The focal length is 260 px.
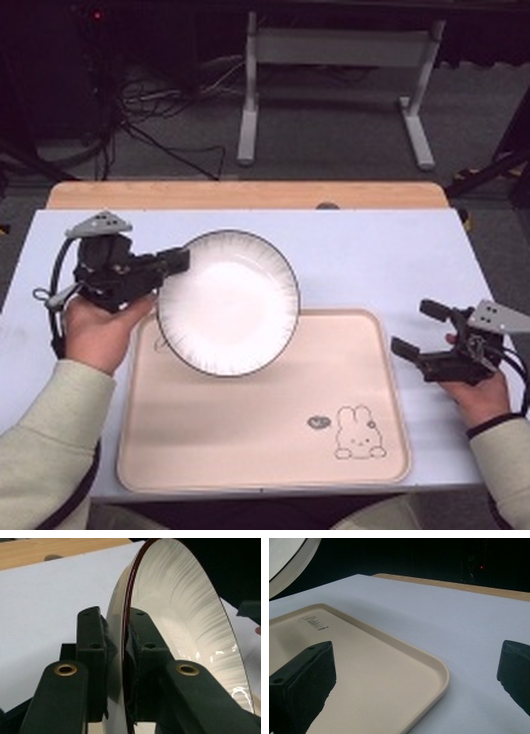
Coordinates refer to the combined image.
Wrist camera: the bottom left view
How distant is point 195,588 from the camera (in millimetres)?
208

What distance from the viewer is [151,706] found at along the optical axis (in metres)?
0.089

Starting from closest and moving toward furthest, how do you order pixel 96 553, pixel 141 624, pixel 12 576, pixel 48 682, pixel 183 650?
pixel 48 682 < pixel 141 624 < pixel 183 650 < pixel 12 576 < pixel 96 553

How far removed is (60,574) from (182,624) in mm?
284

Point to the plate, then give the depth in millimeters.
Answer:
[183, 610], 209 millimeters

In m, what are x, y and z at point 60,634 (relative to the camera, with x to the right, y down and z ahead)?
(-0.093, -0.002, 0.339)

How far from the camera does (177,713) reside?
0.070 meters

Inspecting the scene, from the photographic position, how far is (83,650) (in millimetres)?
83

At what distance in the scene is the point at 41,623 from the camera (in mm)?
338

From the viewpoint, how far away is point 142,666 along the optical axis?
0.279 ft

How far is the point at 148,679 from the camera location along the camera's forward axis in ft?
0.284

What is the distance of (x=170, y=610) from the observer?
200 millimetres

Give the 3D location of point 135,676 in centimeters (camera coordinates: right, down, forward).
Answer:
(0.1, 1.3, 8.7)

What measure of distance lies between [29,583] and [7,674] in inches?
6.61

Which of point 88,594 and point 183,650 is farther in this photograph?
point 88,594

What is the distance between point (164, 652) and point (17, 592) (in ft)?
1.084

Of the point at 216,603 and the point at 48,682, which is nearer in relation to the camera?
the point at 48,682

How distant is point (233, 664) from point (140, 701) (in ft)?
0.522
